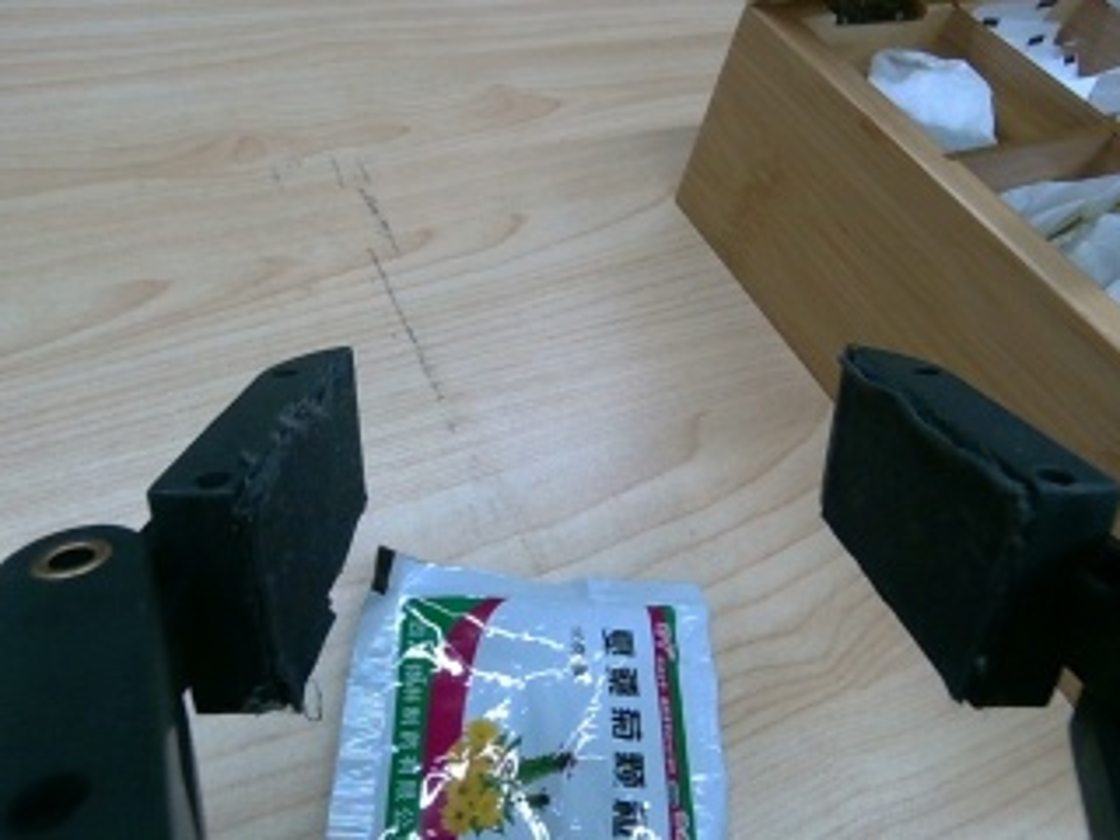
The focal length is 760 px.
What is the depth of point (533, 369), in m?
0.226
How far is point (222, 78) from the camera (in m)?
0.286
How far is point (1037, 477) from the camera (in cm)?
7.2
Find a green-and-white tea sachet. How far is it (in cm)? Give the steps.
Pixel: (533, 719)
Opposite edges: (344, 698), (715, 698)
Apparent size = 715 − 344 = 371 px
True size ≈ 8.2 cm
Distance from the camera = focal length × true size / apparent size = 760 × 8.2 / 371 = 16.8 cm
